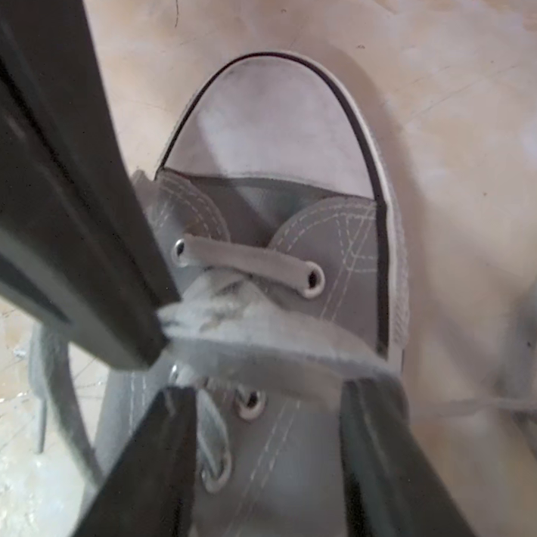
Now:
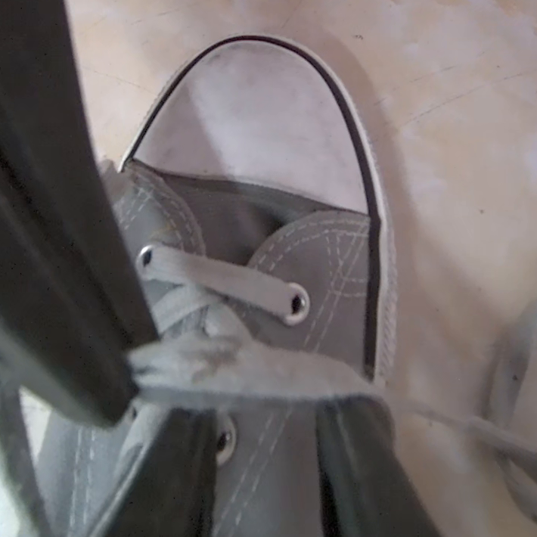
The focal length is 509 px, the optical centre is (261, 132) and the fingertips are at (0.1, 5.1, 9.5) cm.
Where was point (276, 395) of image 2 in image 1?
[276, 346]
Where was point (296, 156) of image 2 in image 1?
[305, 151]
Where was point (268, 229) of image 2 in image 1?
[284, 216]
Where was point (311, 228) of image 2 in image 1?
[322, 212]
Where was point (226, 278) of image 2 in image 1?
[249, 259]
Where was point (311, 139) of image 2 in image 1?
[318, 136]
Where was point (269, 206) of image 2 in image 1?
[283, 196]
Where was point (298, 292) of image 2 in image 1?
[314, 269]
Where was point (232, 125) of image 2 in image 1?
[247, 129]
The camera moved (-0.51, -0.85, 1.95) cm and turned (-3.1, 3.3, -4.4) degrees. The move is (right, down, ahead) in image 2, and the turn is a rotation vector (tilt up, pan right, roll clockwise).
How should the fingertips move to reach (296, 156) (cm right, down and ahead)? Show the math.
In image 1: (305, 151)
Lens distortion: small
With the camera's turn undone = (305, 151) rotated by (3.1, -3.3, 4.4) degrees = (275, 126)
Disparity in y = 126 - 156 = -30 px
Pixels from centre = 126 - 132 = -6 px
Depth = (focal length · move down - pixels from centre · move ahead) / disparity = (509 · (-0.85) - (-6) · 1.95) / (-30) = (-432.65 - (-11.7)) / (-30) = -420.95 / (-30) = 14.0 cm
Right of the camera = (x - centre x) · depth / focal length = (296 - 261) · 14.0 / 509 = 1.0 cm
Down from the camera = (y - centre y) · depth / focal length = (156 - 132) · 14.0 / 509 = 0.7 cm
Offset = (right, down, depth) - fingertips = (1.0, 0.7, 14.0) - (0.1, 5.1, 9.5) = (0.9, -4.4, 4.5) cm
If I closed now, would that point be between the fingertips? no
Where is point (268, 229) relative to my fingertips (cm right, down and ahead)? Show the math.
In image 1: (284, 216)
Lens distortion: small
With the camera's turn undone = (284, 216) rotated by (3.1, -3.3, 4.4) degrees = (249, 188)
Disparity in y = 188 - 229 = -41 px
Pixels from centre = 188 - 132 = 56 px
Depth = (focal length · move down - pixels from centre · move ahead) / disparity = (509 · (-0.85) - 56 · 1.95) / (-41) = (-432.65 - 109.2) / (-41) = -541.85 / (-41) = 13.2 cm
Right of the camera ≈ 0.2 cm
Down from the camera ≈ 2.3 cm
Offset = (right, down, depth) - fingertips = (0.2, 2.3, 13.2) - (0.1, 5.1, 9.5) = (0.1, -2.8, 3.7) cm
If I closed now, would that point be between the fingertips? no
